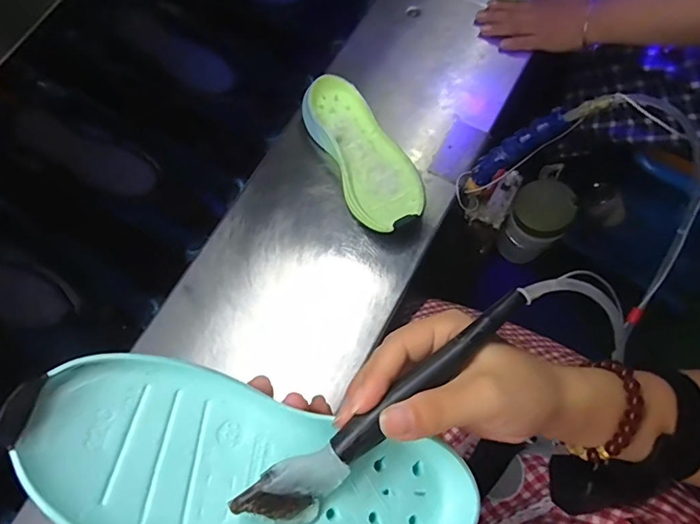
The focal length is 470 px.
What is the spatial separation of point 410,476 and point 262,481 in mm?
87

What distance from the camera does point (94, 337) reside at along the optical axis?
1.975 feet

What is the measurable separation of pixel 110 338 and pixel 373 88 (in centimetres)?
48.2

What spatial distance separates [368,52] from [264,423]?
563 millimetres

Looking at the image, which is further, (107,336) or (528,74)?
(528,74)

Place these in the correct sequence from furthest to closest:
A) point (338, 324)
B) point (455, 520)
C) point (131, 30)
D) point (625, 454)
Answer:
point (131, 30) > point (338, 324) > point (625, 454) > point (455, 520)

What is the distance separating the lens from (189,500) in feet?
0.729

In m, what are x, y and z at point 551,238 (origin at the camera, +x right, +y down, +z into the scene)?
(0.260, -0.031, 0.602)

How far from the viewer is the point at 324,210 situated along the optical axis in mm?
574

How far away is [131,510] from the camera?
0.692 feet

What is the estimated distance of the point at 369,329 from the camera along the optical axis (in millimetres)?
523

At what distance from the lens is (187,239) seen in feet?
2.042

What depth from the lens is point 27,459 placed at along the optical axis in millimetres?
192

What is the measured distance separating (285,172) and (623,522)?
48.2 centimetres

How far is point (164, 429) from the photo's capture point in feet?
0.750

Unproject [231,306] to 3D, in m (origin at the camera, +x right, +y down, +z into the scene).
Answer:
(-0.136, 0.051, 0.534)

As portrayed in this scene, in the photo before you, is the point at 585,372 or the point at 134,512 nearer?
the point at 134,512

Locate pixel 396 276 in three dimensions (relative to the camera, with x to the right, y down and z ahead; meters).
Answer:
(0.054, 0.017, 0.539)

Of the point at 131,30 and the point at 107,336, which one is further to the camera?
the point at 131,30

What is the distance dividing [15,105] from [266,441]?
66.0 centimetres

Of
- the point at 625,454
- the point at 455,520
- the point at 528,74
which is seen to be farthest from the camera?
the point at 528,74

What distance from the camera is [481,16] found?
67.2cm

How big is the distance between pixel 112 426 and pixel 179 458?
1.37 inches
